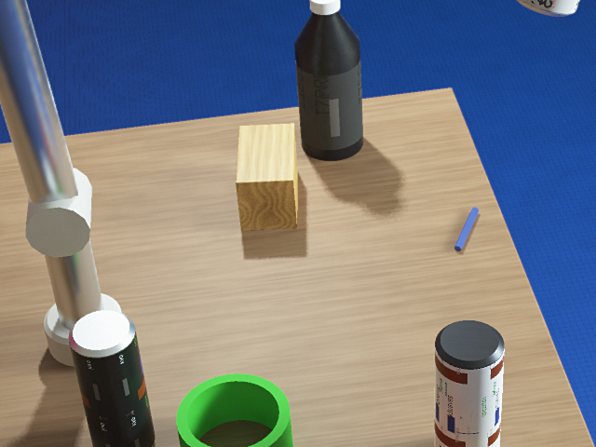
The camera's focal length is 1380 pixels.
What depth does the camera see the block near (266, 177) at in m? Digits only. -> 1.35
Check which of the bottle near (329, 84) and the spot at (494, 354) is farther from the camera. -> bottle near (329, 84)
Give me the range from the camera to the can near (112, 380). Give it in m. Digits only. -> 1.09
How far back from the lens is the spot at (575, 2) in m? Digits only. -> 1.06
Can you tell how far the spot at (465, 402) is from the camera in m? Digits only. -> 1.06
